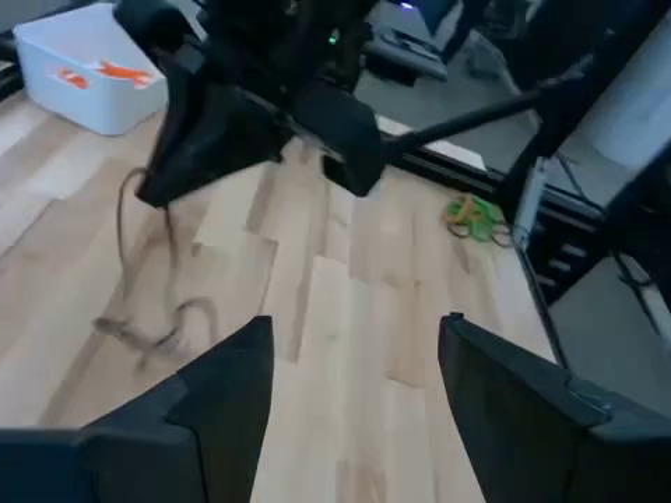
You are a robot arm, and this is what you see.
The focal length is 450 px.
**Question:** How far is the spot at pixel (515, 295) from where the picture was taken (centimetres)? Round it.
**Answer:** ~63cm

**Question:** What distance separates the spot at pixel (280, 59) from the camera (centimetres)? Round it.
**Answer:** ~23cm

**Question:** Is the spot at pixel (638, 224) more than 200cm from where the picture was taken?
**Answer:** nope

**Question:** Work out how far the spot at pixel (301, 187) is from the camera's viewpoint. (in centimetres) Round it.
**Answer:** ~62cm

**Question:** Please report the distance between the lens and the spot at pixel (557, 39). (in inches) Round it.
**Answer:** ~160in

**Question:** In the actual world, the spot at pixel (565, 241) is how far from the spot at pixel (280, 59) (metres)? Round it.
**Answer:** ~0.76m

